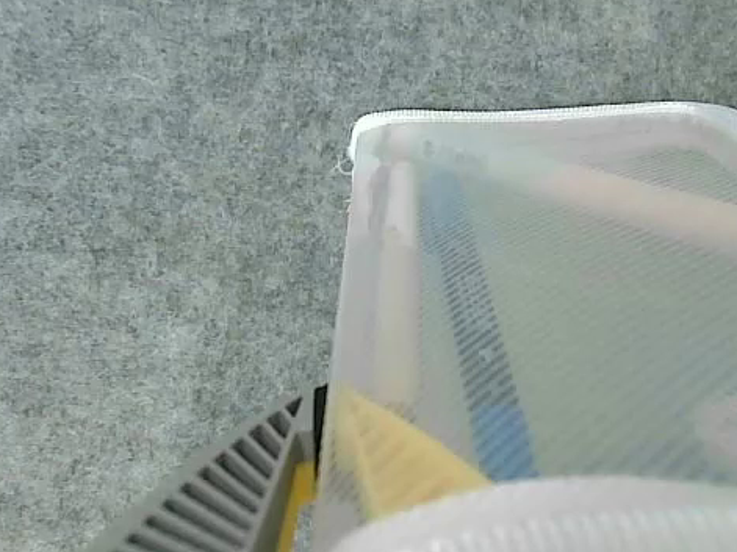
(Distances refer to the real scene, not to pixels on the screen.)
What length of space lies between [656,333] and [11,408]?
0.218m

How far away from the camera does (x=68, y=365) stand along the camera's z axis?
0.256 m

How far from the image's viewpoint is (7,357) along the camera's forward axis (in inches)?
10.04

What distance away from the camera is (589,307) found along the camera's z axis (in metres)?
0.184

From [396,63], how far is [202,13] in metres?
0.069

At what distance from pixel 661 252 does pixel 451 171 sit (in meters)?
0.062

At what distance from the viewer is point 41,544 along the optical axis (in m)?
0.260

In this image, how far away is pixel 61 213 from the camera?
252 millimetres

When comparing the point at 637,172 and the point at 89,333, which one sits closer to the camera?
the point at 637,172

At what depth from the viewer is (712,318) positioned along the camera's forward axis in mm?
184

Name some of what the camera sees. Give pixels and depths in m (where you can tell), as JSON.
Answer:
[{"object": "blue pen", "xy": [481, 351]}, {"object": "pale stick", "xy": [692, 219], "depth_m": 0.202}]

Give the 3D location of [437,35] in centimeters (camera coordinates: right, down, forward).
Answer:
(2.4, -8.4, 25.3)

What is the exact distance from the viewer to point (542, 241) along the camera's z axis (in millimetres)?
197

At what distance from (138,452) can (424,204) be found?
14.5 centimetres

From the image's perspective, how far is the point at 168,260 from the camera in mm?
255

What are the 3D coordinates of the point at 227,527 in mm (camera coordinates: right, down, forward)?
(-16, 28, 78)

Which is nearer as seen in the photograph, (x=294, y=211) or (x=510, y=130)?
(x=510, y=130)

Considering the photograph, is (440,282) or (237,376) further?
(237,376)
